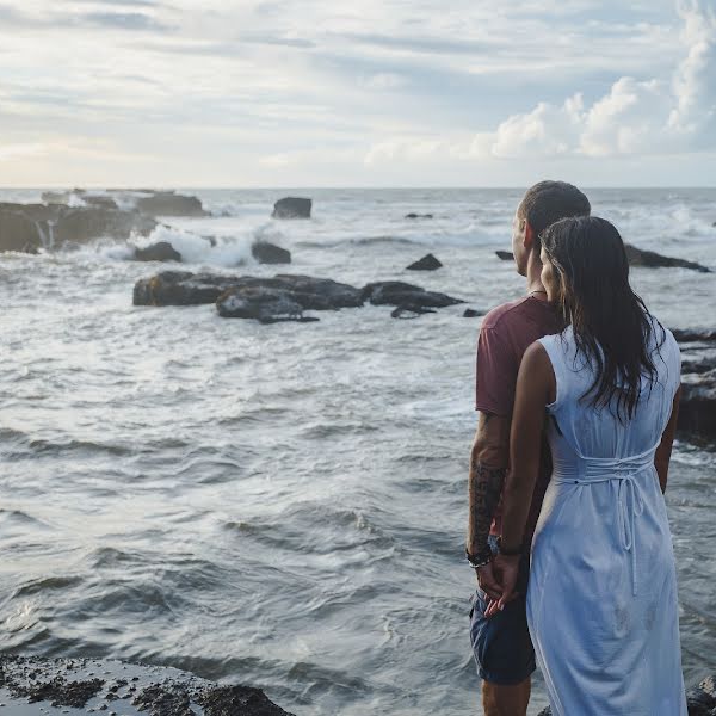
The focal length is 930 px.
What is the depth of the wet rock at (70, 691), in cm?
321.9
